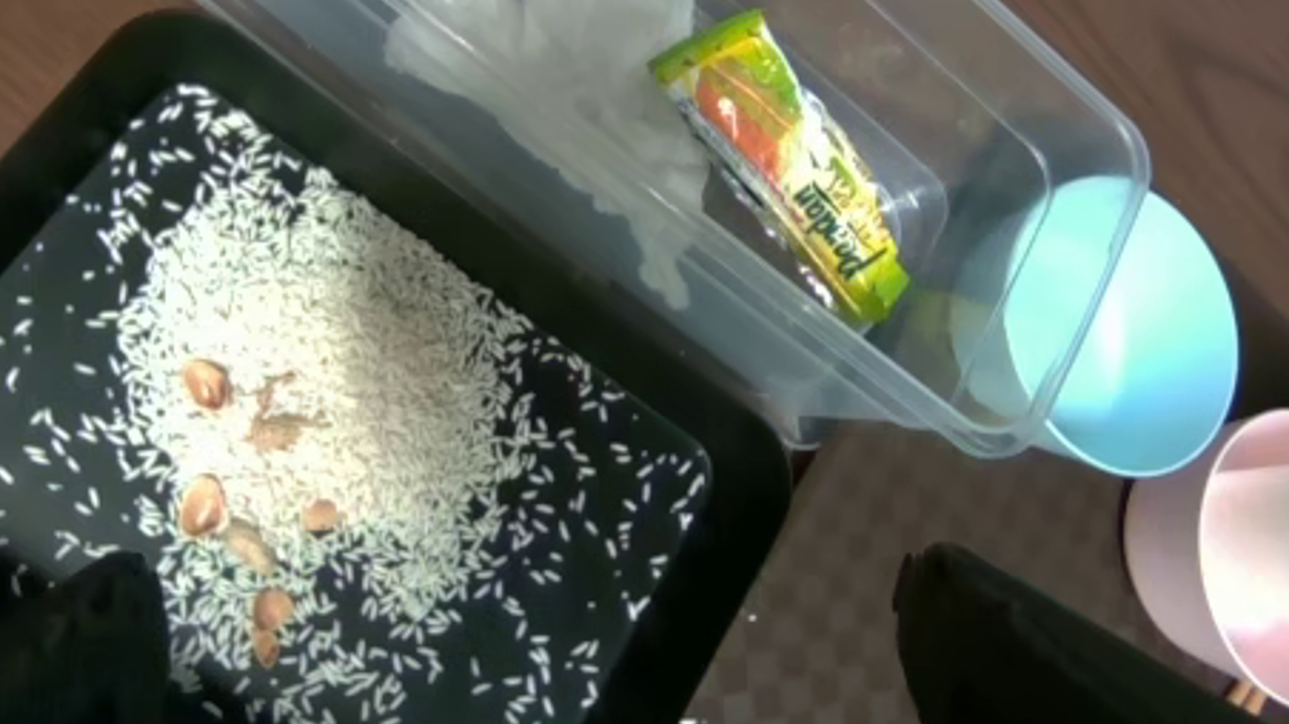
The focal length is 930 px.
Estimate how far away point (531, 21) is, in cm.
33.8
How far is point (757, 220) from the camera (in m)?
0.37
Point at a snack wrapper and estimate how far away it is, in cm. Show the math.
Pixel: (782, 149)
Endpoints: (700, 34), (890, 309)
Span in pixels = √((890 − 700)² + (309 − 34)²) = 334 px
Real span ≈ 13.5 cm
Distance = focal length × real span ÷ span in pixels = 930 × 13.5 ÷ 334 = 37.6 cm
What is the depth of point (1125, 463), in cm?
36.5
